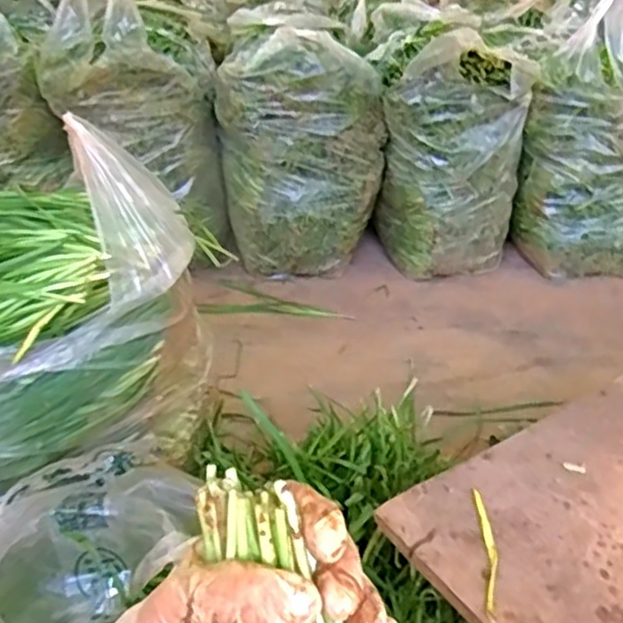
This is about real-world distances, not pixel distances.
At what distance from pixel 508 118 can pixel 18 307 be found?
109.8cm

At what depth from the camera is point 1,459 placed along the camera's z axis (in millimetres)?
634

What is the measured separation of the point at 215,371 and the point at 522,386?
0.560m

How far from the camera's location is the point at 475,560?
489 mm

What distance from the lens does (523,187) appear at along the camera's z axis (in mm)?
1504

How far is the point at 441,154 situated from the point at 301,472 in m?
0.816

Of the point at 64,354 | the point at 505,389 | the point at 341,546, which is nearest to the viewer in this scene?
the point at 341,546

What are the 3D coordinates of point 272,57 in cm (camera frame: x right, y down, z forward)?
(-7.7, -50.2, 134.0)

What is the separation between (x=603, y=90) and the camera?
54.25 inches

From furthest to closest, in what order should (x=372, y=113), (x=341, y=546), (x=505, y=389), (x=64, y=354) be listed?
(x=372, y=113) > (x=505, y=389) > (x=64, y=354) > (x=341, y=546)

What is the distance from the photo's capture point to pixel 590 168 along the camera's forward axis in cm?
144.2

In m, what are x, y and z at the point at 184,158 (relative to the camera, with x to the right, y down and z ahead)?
(-0.268, -0.325, 1.438)

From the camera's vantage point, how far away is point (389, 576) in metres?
0.741

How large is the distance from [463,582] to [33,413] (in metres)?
0.397

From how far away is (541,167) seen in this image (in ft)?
4.836

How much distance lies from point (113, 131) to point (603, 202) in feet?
3.409

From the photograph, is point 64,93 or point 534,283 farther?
point 534,283

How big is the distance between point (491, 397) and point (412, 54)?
71.4 cm

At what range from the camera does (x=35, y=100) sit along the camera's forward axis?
1391mm

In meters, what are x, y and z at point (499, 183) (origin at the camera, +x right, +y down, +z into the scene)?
(0.403, -0.274, 1.453)

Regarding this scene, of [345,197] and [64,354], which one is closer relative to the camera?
[64,354]

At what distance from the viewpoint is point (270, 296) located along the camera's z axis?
1.493m

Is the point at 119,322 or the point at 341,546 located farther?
the point at 119,322
